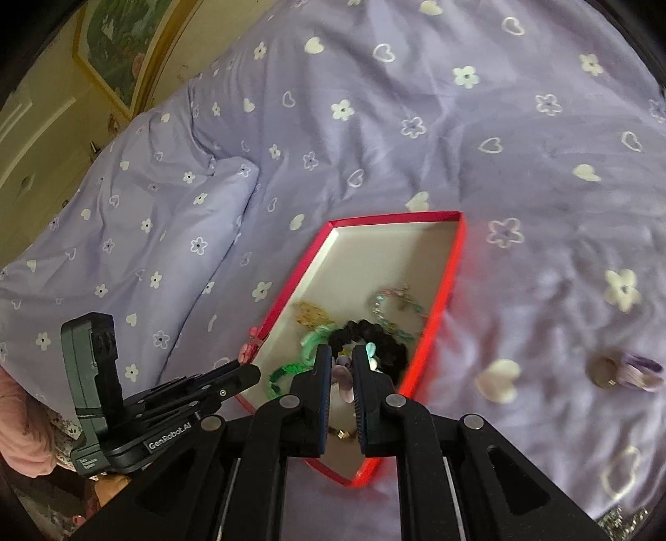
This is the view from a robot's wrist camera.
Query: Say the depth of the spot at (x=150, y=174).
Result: around 24.1 inches
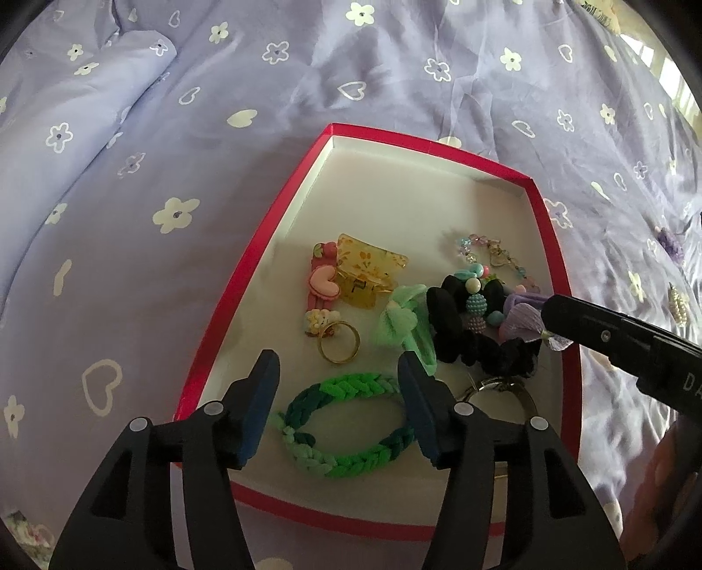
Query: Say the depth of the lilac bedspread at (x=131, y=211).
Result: around 7.6 inches
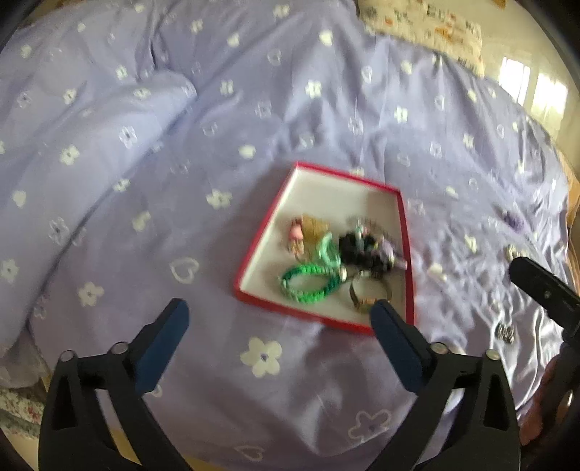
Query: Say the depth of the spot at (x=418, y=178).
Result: around 16.8 inches
